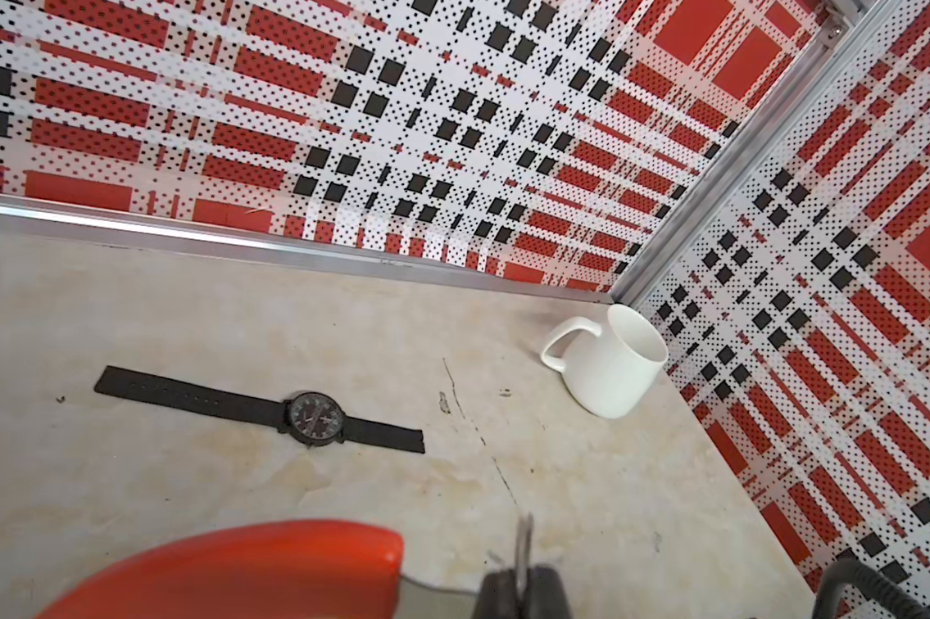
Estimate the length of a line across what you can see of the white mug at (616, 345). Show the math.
Physical size ≈ 11.4 cm
Edges: (570, 391), (644, 318)
Apparent size = √((644 − 570)² + (391 − 318)²) = 104 px
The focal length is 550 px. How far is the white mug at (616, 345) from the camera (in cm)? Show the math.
Distance from the camera = focal length × physical size ÷ apparent size = 550 × 11.4 ÷ 104 = 60.3 cm
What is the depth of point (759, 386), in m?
0.72
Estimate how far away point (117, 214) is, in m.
0.47
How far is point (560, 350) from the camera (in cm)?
63.5
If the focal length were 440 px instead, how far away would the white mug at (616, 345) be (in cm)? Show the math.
Distance from the camera = focal length × physical size ÷ apparent size = 440 × 11.4 ÷ 104 = 48.2 cm
